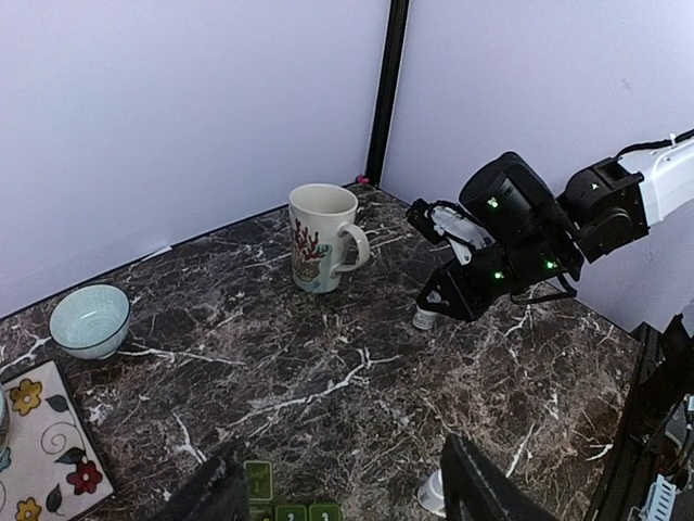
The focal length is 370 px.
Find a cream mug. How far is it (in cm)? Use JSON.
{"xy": [317, 274], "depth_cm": 52.1}
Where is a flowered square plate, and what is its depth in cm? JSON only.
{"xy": [54, 478], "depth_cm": 25.4}
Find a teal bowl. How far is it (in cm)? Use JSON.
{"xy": [90, 320], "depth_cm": 40.3}
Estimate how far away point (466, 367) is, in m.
0.458
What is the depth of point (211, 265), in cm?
57.1
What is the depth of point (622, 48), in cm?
43.0
